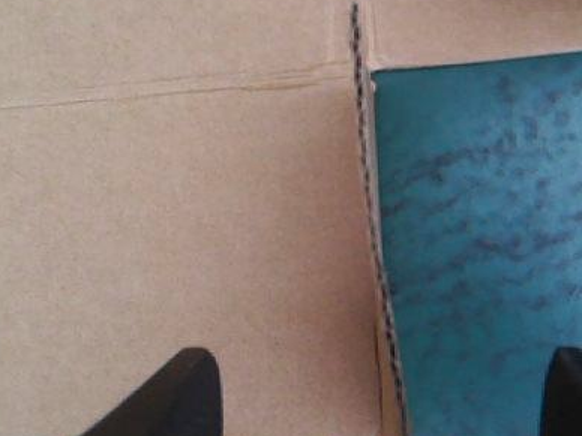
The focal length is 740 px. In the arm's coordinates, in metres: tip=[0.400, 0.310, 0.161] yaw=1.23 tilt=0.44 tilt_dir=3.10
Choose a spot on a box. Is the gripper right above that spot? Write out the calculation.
Box: pixel (128, 185)
Spot straight below the gripper: (410, 344)
Offset right in the image ~ -0.080 m
Offset up in the image ~ 0.041 m
Image right, in the arm's axes = (cos(yaw), sin(yaw)) = (cos(1.23), sin(1.23)) = (0.334, 0.942)
Image up, in the arm's axes = (-sin(yaw), cos(yaw)) = (-0.942, 0.334)
Move = offset right * image right + offset up * image up = -0.080 * (0.334, 0.942) + 0.041 * (-0.942, 0.334) = (-0.065, -0.062) m
New position = tip + move = (0.400, 0.310) + (-0.065, -0.062) = (0.335, 0.248) m
Distance to move = sqrt((-0.065)**2 + (-0.062)**2) = 0.090 m
Lined up (within 0.02 m)? 0.090 >= 0.02, so no
